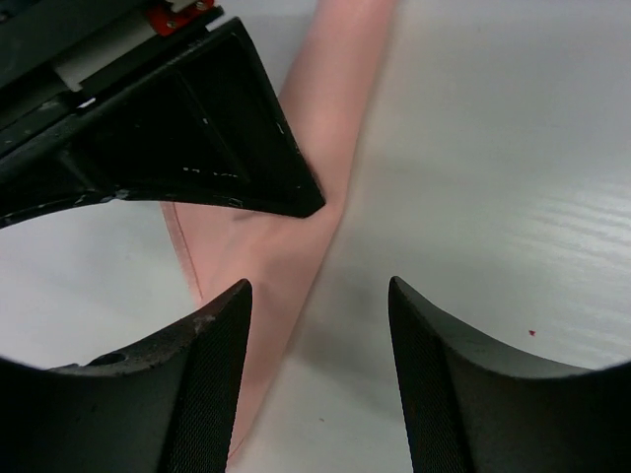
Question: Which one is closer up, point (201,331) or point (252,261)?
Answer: Closer: point (201,331)

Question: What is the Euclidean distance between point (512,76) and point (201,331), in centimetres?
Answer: It's about 14.7 centimeters.

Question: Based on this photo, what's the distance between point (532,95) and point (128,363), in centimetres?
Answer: About 16.0 centimeters.

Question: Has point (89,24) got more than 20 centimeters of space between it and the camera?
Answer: No.

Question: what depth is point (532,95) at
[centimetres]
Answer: I'd say 14.7 centimeters.

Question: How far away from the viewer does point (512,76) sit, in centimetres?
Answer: 15.0 centimeters from the camera.

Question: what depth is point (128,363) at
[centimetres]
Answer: It's roughly 7.2 centimeters from the lens.

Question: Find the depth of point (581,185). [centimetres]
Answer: 13.7 centimeters from the camera.

